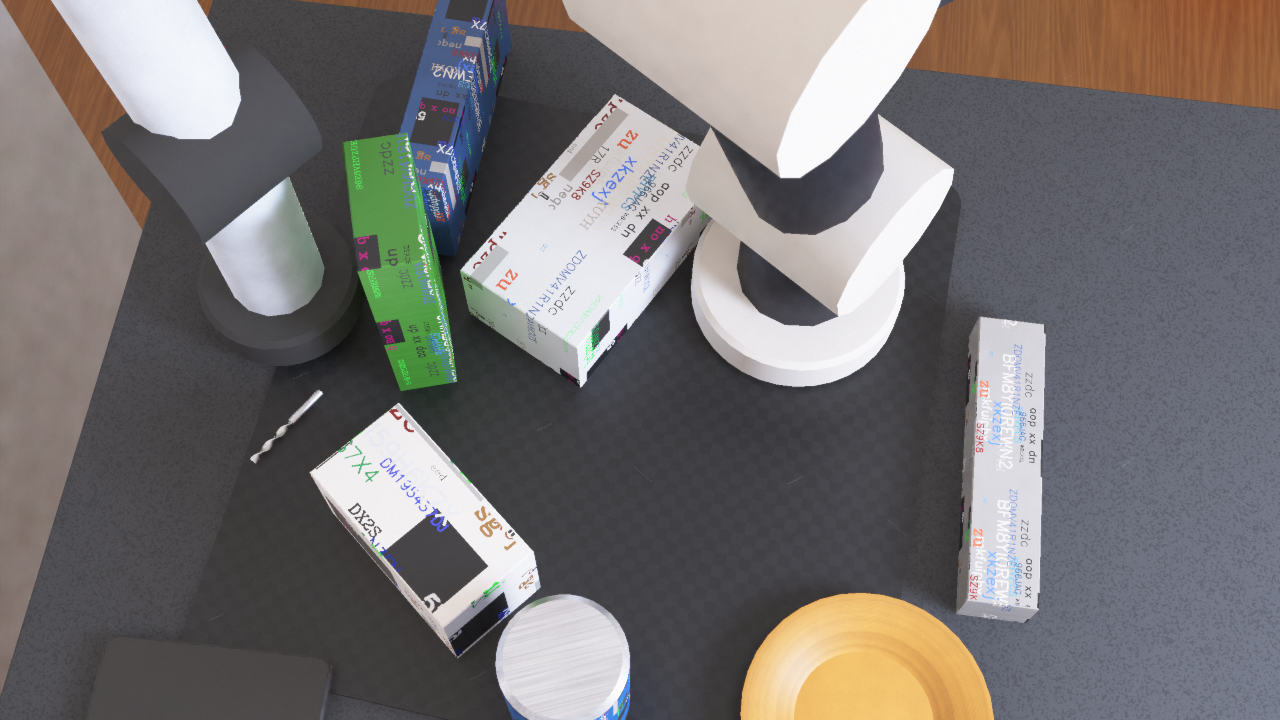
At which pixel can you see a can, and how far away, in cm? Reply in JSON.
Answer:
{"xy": [564, 662], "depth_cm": 81.0}

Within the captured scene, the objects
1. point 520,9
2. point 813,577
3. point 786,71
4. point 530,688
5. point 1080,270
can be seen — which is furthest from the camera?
point 520,9

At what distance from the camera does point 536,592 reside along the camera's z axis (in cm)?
93.9

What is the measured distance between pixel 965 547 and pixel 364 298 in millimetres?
435

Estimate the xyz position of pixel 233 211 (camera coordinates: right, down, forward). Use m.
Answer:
(-0.228, -0.083, 0.829)

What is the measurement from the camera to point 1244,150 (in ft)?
3.540

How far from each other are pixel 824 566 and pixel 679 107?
0.361 m

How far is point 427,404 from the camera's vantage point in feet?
3.250

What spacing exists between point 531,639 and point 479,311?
0.881 feet

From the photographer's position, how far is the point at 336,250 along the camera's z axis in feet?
3.275

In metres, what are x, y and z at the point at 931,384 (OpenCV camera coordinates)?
(0.197, 0.017, 0.999)

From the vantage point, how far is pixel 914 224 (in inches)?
34.84

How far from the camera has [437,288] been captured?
93.2 centimetres

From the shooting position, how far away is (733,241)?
100.3 cm

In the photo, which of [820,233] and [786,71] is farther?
[820,233]

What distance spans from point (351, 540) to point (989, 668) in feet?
1.351

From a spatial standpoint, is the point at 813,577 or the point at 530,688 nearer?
the point at 530,688

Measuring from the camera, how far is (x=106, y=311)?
1481 millimetres
